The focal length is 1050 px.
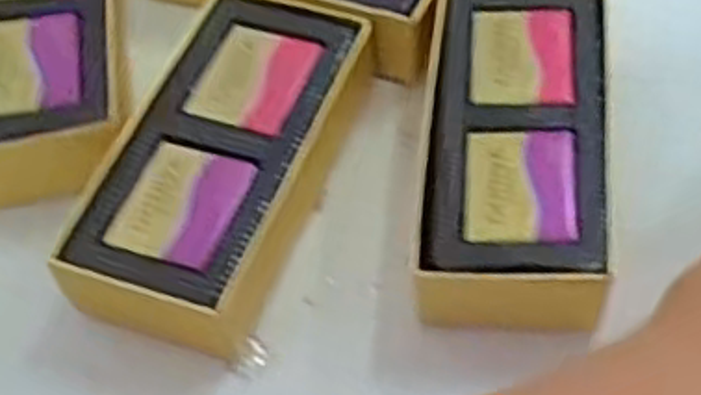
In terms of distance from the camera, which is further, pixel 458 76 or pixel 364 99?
pixel 364 99

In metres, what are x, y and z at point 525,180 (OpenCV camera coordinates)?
(0.051, -0.005, 0.302)

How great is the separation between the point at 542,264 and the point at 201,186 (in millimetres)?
102

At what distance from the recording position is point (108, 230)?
0.308 m

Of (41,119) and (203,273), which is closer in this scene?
(203,273)

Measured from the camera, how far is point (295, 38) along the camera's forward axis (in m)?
0.344

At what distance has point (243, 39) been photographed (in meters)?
0.344

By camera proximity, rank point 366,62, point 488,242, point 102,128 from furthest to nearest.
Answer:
point 366,62
point 102,128
point 488,242

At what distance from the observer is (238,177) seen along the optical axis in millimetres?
313

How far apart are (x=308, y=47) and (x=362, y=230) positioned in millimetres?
62

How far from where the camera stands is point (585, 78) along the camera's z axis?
1.077ft

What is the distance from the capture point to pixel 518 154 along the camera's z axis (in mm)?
308

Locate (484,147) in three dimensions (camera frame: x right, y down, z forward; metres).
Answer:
(0.040, -0.015, 0.312)

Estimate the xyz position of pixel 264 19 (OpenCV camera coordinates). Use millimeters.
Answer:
(-28, -58, 350)

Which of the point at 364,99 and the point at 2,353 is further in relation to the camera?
the point at 364,99

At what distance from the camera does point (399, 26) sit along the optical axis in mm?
344

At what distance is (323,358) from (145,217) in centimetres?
6.6

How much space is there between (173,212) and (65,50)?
7.5 cm

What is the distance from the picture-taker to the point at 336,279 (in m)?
0.324

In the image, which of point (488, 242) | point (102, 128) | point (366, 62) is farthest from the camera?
point (366, 62)

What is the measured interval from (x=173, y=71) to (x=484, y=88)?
100mm

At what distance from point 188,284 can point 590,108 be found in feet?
0.434

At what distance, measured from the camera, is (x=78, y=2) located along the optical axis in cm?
35.9
